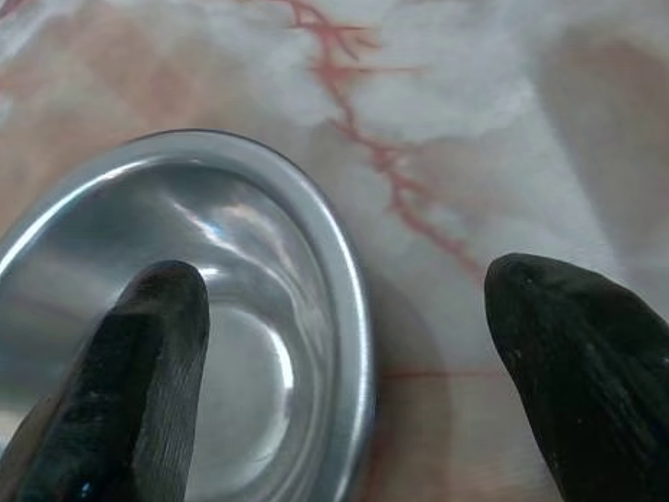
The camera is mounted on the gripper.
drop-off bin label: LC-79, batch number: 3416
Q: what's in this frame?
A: A shiny metal bowl on a marble-patterned surface with reddish veins, with two dark gripper fingers reaching in from the bottom.
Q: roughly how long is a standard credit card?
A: about 8.6 cm
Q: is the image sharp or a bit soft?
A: a bit soft
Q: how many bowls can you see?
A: There is one bowl.
Q: Is the spot at (51, 65) further back in the scene than the spot at (550, 68)?
A: yep
Q: Give the depth of the steel bowl located at (45, 294) relative to the camera. I need it in meters. Answer in a sentence.
A: It's roughly 0.162 m from the lens.
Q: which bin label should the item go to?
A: LC-79
